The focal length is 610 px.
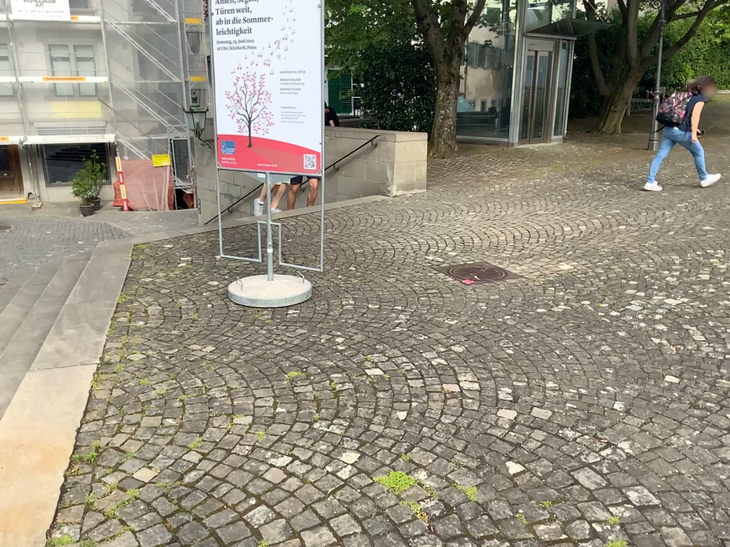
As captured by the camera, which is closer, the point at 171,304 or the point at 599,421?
the point at 599,421

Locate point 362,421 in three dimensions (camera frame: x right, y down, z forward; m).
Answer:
(0.02, 0.69, 2.81)

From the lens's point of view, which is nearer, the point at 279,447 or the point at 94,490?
the point at 94,490

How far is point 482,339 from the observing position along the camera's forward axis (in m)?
3.82

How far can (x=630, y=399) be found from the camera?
9.97 feet

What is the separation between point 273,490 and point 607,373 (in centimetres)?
199

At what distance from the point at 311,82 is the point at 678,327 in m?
2.92

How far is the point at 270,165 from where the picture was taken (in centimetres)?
441

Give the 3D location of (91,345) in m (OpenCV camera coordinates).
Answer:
(-1.59, 0.42, 3.60)

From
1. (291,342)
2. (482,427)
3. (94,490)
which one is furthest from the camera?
(291,342)

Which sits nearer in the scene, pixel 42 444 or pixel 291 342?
pixel 42 444

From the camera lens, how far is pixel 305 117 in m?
4.23

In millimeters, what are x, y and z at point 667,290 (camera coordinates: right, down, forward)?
(2301, 126, 4520)

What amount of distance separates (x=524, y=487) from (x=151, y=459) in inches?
59.2

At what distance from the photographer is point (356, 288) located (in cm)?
479

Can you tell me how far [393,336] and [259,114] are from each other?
1897mm

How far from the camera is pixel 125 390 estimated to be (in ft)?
10.0

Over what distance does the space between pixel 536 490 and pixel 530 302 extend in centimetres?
226

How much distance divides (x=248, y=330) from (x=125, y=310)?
37.2 inches

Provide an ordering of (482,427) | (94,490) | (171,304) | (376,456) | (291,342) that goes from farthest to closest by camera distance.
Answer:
(171,304) > (291,342) > (482,427) > (376,456) > (94,490)

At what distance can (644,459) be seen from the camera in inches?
100

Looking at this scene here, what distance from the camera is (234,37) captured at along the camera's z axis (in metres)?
4.33

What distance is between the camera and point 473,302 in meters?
4.46
